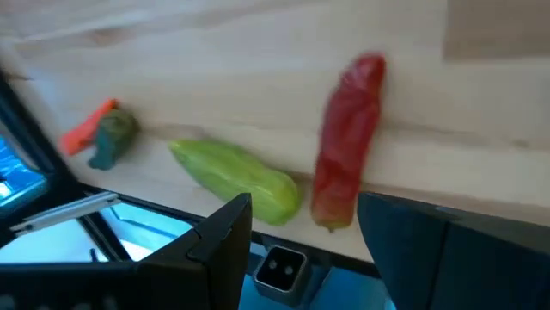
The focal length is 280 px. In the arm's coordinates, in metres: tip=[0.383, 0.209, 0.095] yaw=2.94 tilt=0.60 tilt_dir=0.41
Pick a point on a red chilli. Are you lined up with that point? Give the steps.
Red chilli: pixel (349, 141)
Where the gripper would land, going straight down: (360, 119)
Offset right in the picture ≈ -0.003 m
Offset up in the picture ≈ -0.015 m
Picture right, in the arm's axes = (cos(yaw), sin(yaw)) = (cos(2.94), sin(2.94)) = (-0.980, 0.200)
Picture up, in the arm's axes = (-sin(yaw), cos(yaw)) = (-0.200, -0.980)
Move = offset right * picture right + offset up * picture up = -0.003 * (-0.980, 0.200) + (-0.015) * (-0.200, -0.980) = (0.006, 0.014) m
Target = tip + move = (0.383, 0.209) + (0.006, 0.014) = (0.389, 0.223) m
Distance to move = sqrt(0.006^2 + 0.014^2) = 0.015 m
Lined up (within 0.02 m)? 0.015 < 0.02, so yes
